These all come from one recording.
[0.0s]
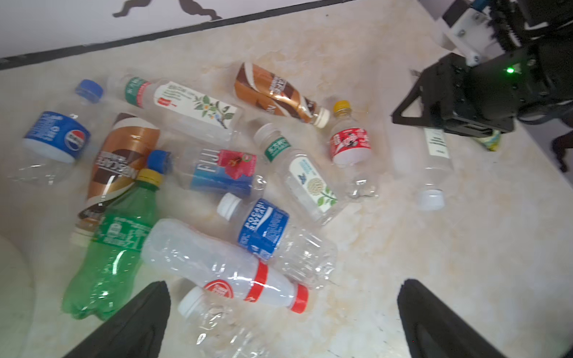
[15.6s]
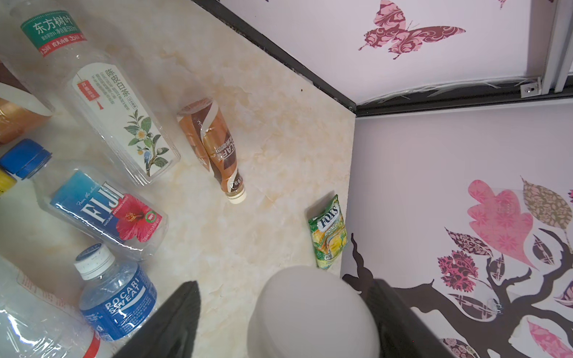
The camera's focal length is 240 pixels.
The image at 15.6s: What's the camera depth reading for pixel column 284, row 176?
20.9 inches
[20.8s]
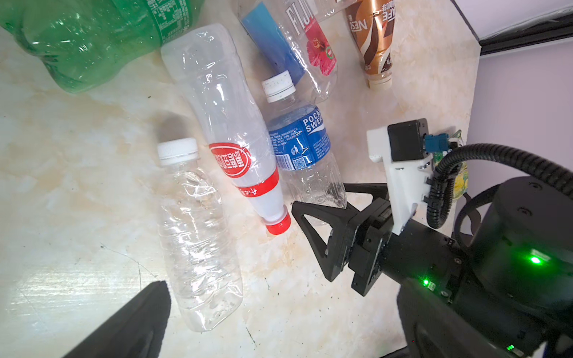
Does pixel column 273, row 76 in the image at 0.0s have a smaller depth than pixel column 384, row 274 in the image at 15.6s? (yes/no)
Yes
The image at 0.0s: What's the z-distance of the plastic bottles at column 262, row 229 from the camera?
11.8 inches
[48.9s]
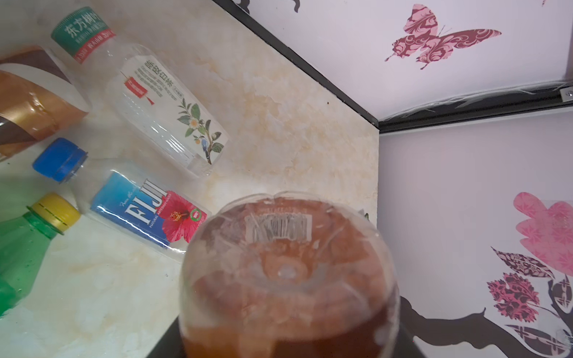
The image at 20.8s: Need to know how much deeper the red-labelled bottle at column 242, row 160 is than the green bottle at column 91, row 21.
3.1 inches
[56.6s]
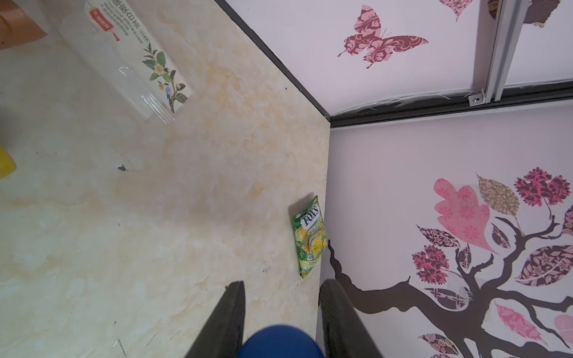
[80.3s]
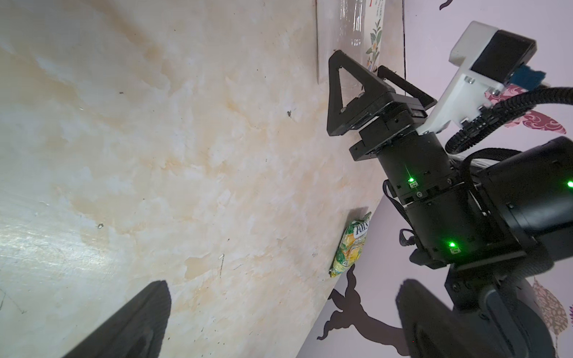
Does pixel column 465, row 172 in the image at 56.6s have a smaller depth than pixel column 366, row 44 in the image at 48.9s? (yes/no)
No
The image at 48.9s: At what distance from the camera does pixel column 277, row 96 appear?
16.7 inches
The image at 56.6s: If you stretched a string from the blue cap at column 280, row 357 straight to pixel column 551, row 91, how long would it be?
32.3 inches
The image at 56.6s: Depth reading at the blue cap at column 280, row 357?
3.0 inches
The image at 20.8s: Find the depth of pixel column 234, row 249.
11.0 inches
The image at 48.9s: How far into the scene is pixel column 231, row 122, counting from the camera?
14.0 inches
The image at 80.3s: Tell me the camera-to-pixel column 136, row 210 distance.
7.8 inches
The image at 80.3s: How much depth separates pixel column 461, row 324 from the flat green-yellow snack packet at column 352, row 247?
21.8 inches
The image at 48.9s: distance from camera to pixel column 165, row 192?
9.4 inches
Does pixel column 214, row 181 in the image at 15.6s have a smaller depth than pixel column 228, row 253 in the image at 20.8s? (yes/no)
No
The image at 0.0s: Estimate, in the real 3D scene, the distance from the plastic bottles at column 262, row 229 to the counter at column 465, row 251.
13.0 inches
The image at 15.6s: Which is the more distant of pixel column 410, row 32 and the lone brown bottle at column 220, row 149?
Pixel column 410, row 32
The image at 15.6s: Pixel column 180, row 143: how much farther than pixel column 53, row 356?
4.7 inches
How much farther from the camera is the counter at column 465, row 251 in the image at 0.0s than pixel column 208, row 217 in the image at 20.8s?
5.8 inches
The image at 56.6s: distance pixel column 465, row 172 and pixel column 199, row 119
25.8 inches
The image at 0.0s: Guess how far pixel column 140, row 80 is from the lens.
13.8 inches
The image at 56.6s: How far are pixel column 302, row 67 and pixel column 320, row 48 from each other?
3.0 inches
